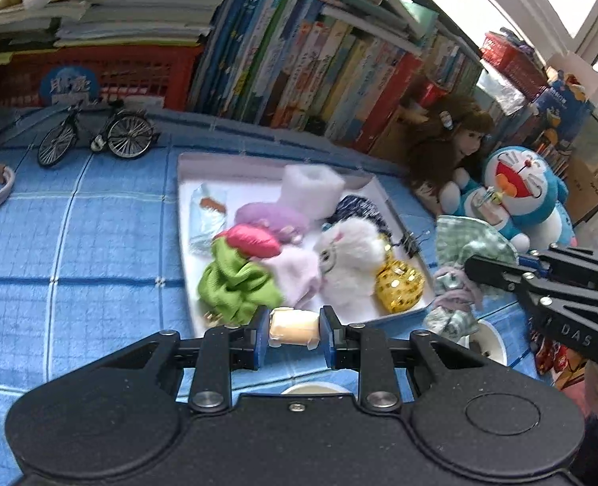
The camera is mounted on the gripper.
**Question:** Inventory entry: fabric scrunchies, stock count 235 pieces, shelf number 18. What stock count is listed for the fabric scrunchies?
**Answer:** The listed stock count is 235 pieces.

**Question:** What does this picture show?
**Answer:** A black robotic gripper holds a small pale, cream-coloured object in front of a white tray of soft, colourful items on a blue checked cloth.

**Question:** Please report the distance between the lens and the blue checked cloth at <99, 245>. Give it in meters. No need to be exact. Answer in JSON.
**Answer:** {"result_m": 0.24}

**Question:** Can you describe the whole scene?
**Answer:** A black gripper reaches over a surface covered with a blue checked cloth, where a white tray holds soft items in green, pink, purple, white and gold. Behind it are a small model bicycle, a row of books and red plastic baskets. On the right sit a long-haired doll and a blue and white plush toy, with part of another black robotic device in front of them.

